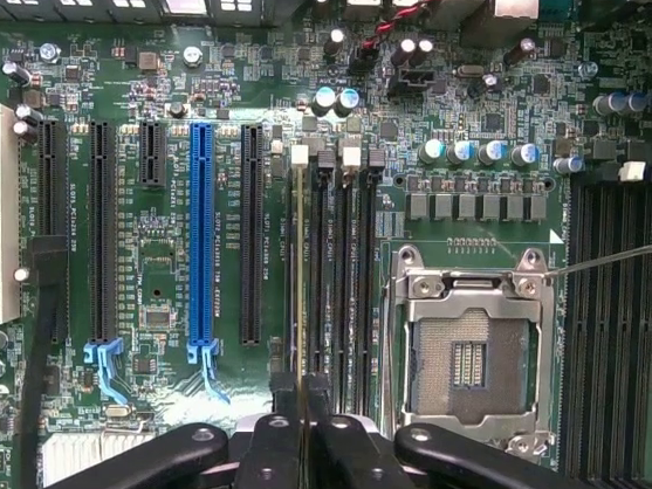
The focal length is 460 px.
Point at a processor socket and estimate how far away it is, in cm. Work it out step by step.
Location: (473, 331)
Endpoints: (397, 352), (552, 354)
Span in the image = √((552 - 397)² + (354 - 352)²) = 155 px
Actual span ≈ 7.0 cm
Distance from the camera = focal length · actual span / span in the image = 460 · 7.0 / 155 = 20.8 cm
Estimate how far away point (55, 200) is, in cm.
18.9
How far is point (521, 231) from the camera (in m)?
0.202
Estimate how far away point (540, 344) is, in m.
0.198
